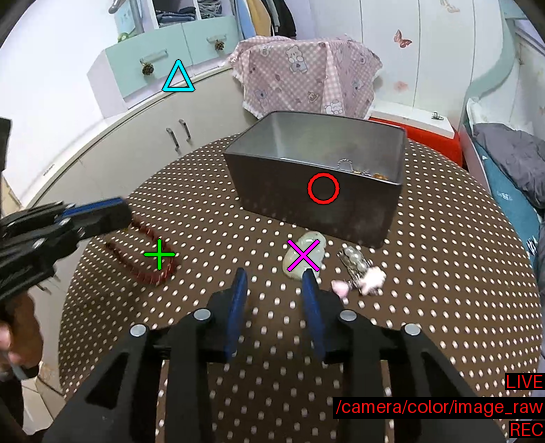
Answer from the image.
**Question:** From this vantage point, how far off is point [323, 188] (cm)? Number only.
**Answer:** 14.7

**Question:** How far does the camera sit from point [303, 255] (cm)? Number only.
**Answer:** 16.2

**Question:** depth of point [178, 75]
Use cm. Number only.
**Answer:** 73.1

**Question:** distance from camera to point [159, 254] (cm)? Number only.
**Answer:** 19.7

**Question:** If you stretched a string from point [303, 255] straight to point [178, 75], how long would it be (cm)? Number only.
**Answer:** 97.7

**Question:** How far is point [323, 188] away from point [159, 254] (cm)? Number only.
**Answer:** 16.8

